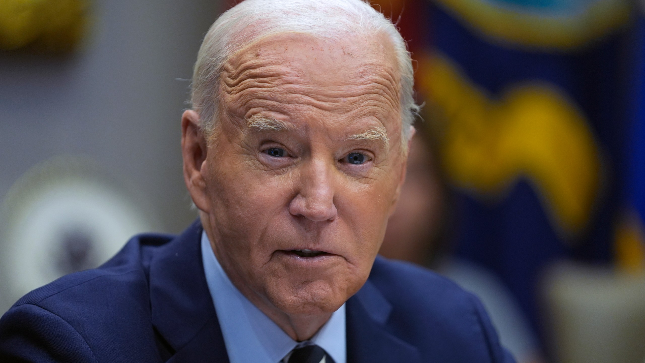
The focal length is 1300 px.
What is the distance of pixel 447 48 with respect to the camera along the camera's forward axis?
26.7ft

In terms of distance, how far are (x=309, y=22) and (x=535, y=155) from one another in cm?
556

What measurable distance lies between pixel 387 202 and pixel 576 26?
5302 mm

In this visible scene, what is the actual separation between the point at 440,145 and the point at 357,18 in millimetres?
4835

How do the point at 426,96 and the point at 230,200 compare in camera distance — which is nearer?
the point at 230,200

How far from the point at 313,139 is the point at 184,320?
0.61 metres

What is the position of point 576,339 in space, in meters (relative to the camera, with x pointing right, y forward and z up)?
(1.55, 7.91, -0.96)

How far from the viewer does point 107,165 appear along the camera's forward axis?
6.26 meters

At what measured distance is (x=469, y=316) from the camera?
12.5 ft

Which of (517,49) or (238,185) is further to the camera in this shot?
(517,49)

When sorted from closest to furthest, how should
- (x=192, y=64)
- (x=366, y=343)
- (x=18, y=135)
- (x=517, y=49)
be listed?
1. (x=366, y=343)
2. (x=18, y=135)
3. (x=192, y=64)
4. (x=517, y=49)

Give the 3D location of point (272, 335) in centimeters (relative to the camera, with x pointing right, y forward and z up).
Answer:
(-12, 321, -38)

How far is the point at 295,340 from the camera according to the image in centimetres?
330

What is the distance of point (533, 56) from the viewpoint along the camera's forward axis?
8.19 meters

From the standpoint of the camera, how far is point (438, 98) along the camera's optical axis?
809 cm

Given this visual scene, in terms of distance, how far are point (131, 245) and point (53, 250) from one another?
236 cm

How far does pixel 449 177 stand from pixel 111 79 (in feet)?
8.43

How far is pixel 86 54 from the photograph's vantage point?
238 inches

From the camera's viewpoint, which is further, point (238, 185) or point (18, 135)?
point (18, 135)

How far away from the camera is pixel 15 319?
9.22 ft

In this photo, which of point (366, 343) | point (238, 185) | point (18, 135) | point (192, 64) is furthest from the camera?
point (192, 64)

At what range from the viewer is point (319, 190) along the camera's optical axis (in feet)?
9.14

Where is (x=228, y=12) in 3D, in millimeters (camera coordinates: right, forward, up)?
(-229, 3160, 412)
